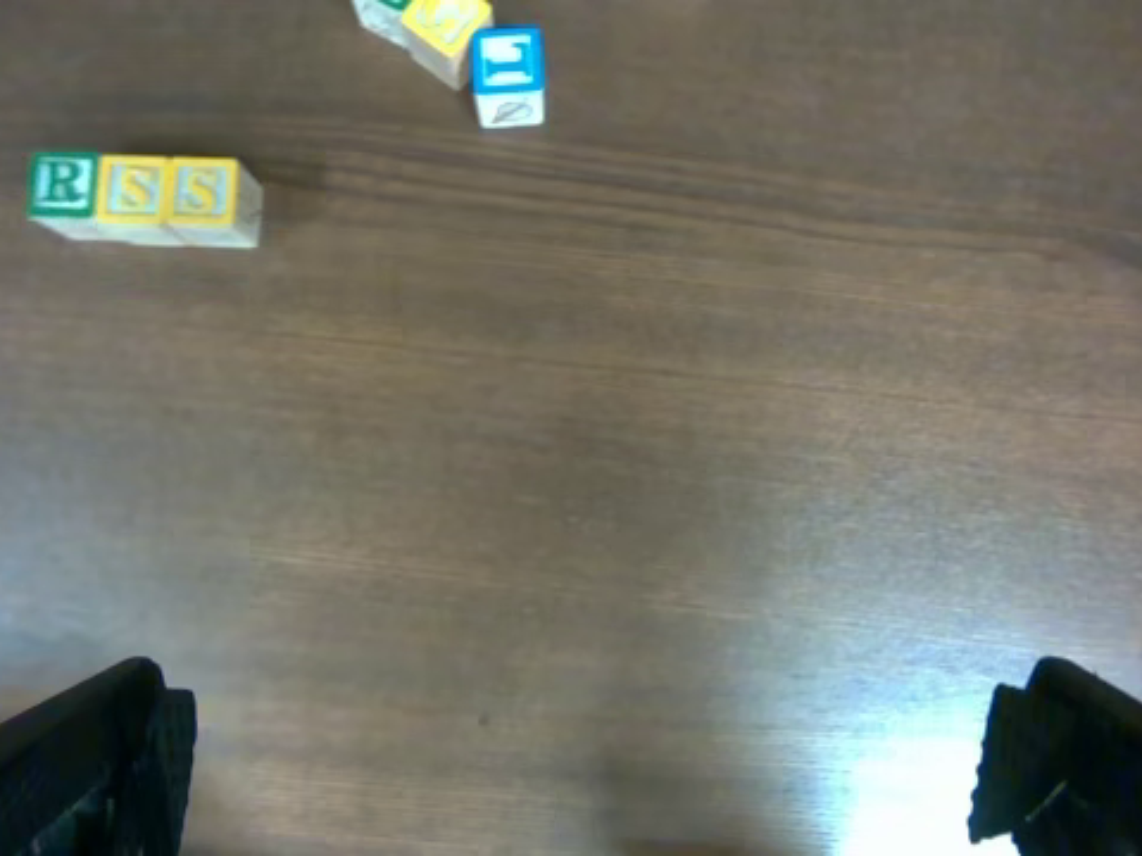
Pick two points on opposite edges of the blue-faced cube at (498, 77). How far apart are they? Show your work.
Actual size ≈ 3.2 cm
Endpoints: (472, 77), (543, 77)
Size in pixels = 543 - 472 = 71 px
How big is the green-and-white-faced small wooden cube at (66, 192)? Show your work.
Actual size ≈ 3.5 cm
Endpoints: (66, 153), (66, 234)
Size in pixels = 234 - 153 = 81 px
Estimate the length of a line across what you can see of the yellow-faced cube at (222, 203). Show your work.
Actual size ≈ 3.8 cm
Endpoints: (170, 203), (260, 203)
Size in pixels = 260 - 170 = 90 px
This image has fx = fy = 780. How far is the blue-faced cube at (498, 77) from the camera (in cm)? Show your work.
Distance = focal length · actual size / size in pixels = 780 · 3.2 / 71 = 35.2 cm
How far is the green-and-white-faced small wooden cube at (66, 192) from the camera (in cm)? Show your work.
Distance = focal length · actual size / size in pixels = 780 · 3.5 / 81 = 33.7 cm
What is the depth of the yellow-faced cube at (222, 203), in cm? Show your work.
Distance = focal length · actual size / size in pixels = 780 · 3.8 / 90 = 32.9 cm
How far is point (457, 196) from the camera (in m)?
0.37
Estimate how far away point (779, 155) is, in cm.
36.9
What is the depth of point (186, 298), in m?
0.36
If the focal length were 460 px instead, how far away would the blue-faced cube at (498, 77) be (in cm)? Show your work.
Distance = focal length · actual size / size in pixels = 460 · 3.2 / 71 = 20.7 cm
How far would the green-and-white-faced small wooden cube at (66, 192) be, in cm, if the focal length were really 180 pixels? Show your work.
Distance = focal length · actual size / size in pixels = 180 · 3.5 / 81 = 7.8 cm
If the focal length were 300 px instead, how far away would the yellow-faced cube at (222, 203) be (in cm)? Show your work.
Distance = focal length · actual size / size in pixels = 300 · 3.8 / 90 = 12.7 cm
